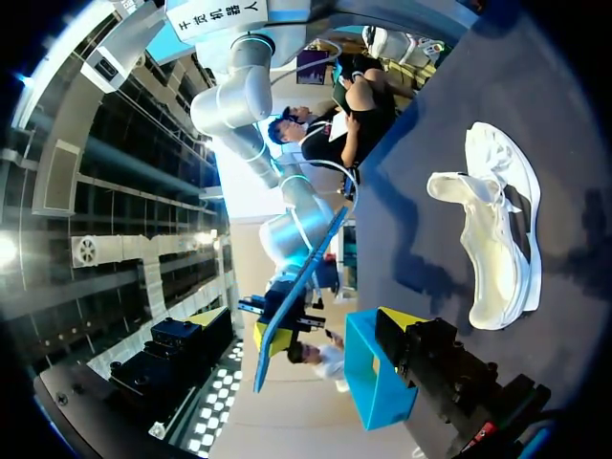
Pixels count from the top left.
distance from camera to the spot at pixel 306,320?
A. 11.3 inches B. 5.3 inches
A
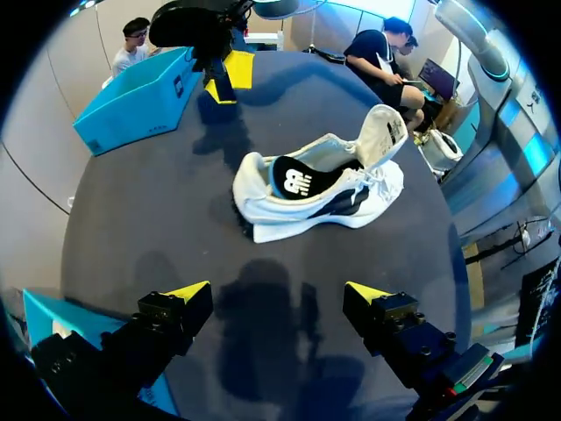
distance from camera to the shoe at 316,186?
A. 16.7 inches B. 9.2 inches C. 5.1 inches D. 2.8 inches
B
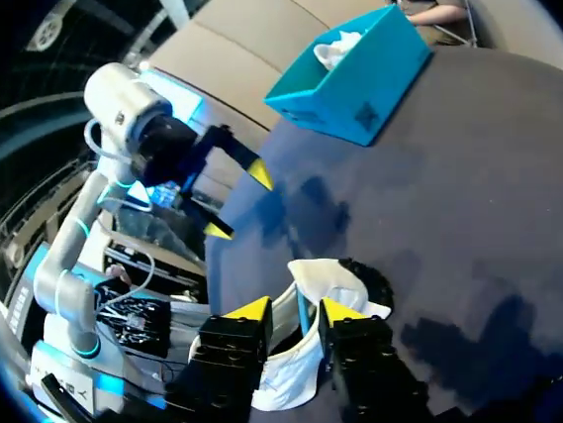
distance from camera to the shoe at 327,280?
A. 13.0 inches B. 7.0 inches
B
